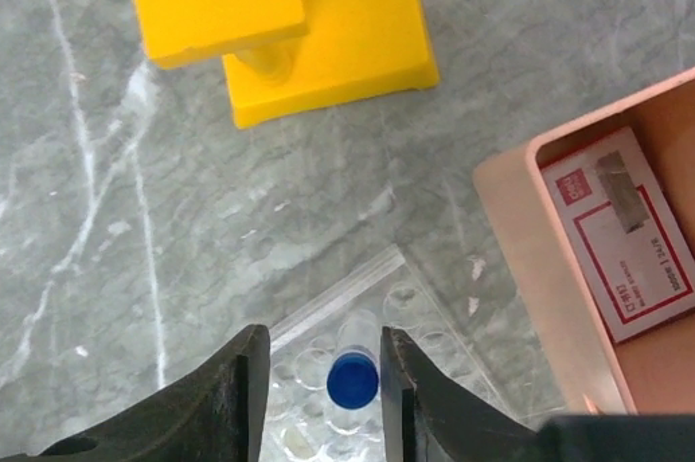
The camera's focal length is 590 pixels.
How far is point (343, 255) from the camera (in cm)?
23.0
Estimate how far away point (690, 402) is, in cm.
15.8
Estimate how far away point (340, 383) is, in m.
0.147
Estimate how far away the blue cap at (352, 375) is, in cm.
14.8
